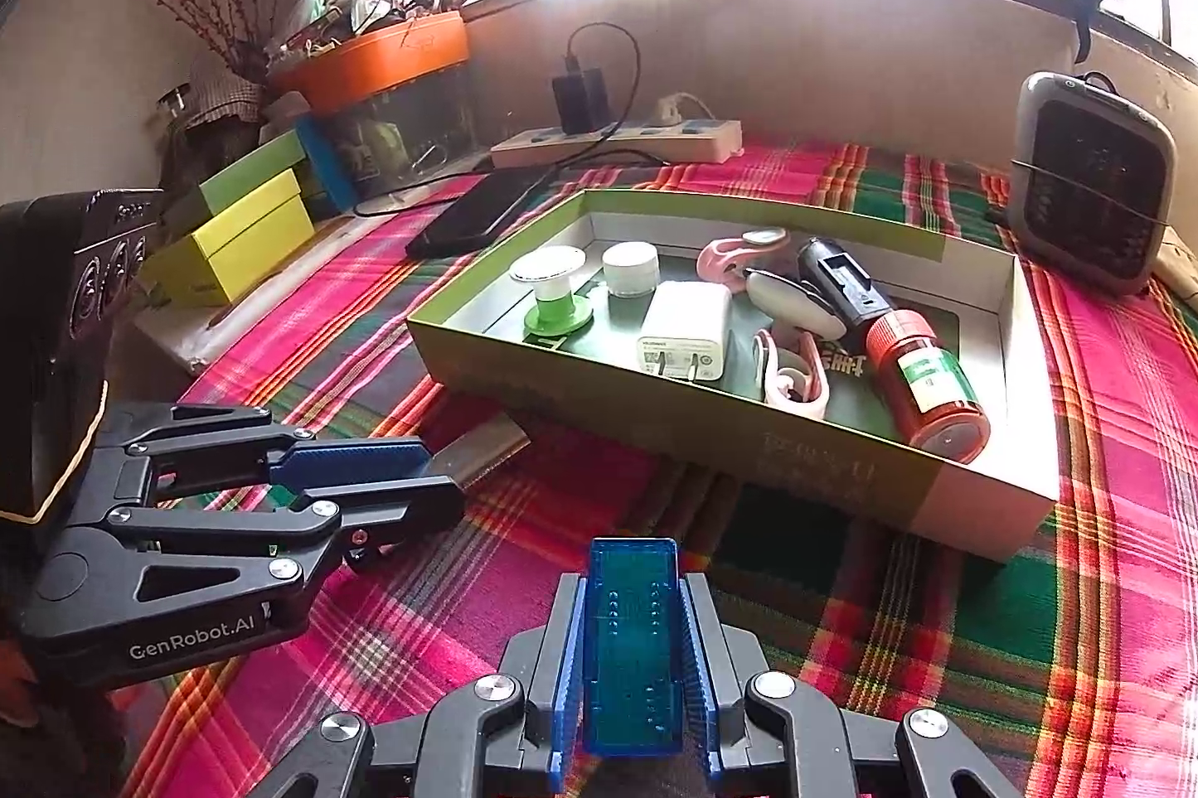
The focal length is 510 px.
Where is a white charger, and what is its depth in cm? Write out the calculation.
Location: (682, 336)
Endpoints: (642, 326), (727, 334)
Apparent size = sqrt((727 - 642)**2 + (334 - 326)**2) = 85 px
Actual size ~ 3.2 cm
Depth = focal length * actual size / apparent size = 510 * 3.2 / 85 = 19.2 cm
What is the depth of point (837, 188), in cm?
32.2
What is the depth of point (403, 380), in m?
0.24
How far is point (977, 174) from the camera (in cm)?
34.1
